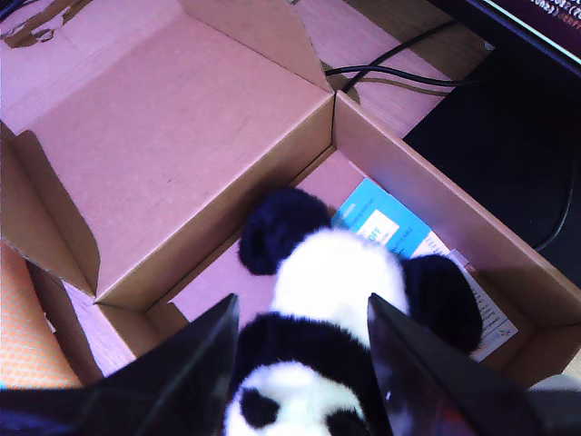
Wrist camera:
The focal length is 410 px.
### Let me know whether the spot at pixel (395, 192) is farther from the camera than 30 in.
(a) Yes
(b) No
(b)

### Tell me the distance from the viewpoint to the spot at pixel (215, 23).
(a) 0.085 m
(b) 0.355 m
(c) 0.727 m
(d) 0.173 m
(b)

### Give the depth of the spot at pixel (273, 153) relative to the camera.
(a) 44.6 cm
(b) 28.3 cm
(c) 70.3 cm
(b)

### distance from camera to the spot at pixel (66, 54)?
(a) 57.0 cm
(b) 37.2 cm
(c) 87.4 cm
(b)

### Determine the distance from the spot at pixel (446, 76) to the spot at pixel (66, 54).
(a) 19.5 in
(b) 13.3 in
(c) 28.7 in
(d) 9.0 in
(b)

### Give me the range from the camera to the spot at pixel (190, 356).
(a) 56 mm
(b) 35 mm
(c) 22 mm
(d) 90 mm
(d)

